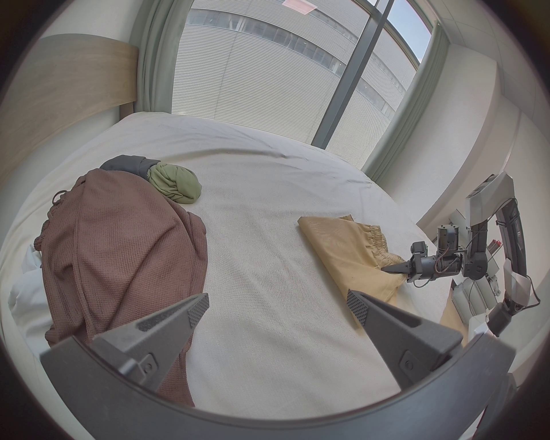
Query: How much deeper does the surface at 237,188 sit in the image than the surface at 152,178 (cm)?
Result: 13.1 cm
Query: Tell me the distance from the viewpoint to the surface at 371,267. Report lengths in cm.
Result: 30.6 cm
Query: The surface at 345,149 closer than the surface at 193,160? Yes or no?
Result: No
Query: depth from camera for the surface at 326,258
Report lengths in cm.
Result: 26.9 cm
